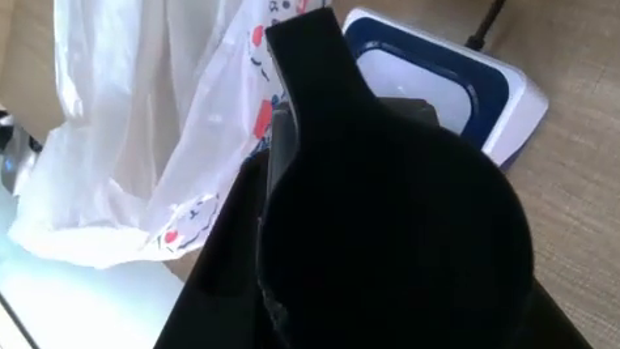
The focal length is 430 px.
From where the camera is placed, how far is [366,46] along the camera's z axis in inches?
7.96

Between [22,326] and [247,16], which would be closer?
[247,16]

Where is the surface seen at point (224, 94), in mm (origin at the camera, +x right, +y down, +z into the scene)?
(-48, -45, 242)

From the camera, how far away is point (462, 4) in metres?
0.238

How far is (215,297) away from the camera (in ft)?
0.258

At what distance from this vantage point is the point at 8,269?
209.1cm

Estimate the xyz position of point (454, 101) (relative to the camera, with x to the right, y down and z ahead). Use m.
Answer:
(0.061, -0.031, 0.182)

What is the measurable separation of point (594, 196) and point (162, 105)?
30.9 cm

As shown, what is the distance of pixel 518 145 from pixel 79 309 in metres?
1.958

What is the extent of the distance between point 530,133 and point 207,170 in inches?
6.96

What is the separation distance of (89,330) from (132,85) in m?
1.685

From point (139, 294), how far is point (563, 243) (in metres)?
1.595

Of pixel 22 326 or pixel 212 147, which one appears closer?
pixel 212 147

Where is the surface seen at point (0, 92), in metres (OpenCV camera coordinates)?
(-0.433, -0.116, 0.588)

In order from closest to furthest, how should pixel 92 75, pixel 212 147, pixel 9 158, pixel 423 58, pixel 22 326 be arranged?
1. pixel 423 58
2. pixel 212 147
3. pixel 92 75
4. pixel 9 158
5. pixel 22 326

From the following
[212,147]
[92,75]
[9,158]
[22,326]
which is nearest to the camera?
[212,147]

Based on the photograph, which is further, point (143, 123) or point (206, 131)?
point (143, 123)

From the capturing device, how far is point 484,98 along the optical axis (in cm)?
17.9

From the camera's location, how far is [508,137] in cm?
19.0

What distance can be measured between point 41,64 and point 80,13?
0.249m

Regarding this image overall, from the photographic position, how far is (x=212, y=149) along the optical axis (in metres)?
0.248

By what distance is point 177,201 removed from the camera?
0.256 meters

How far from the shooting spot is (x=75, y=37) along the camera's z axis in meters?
0.331
